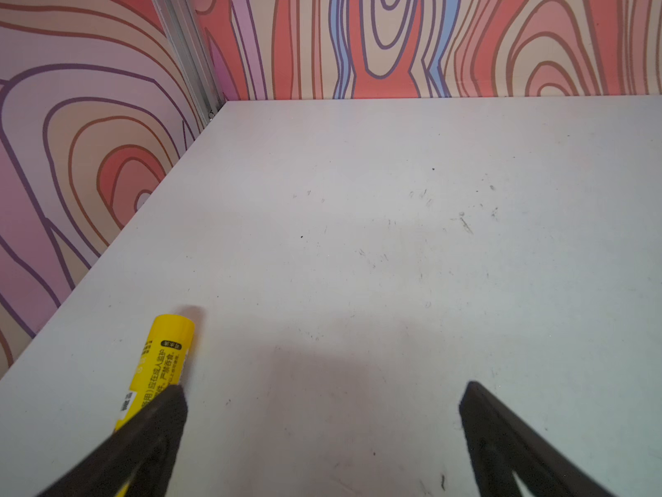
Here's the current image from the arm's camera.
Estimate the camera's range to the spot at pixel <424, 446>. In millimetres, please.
The depth is 143 mm.

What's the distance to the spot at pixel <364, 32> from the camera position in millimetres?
356 mm, roughly.

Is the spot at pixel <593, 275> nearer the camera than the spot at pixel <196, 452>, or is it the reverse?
The spot at pixel <196, 452>, by the look of it.

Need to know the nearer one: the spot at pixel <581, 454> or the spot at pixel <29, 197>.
It's the spot at pixel <581, 454>.

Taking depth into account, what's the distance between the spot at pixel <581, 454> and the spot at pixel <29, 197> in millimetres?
About 420 mm.

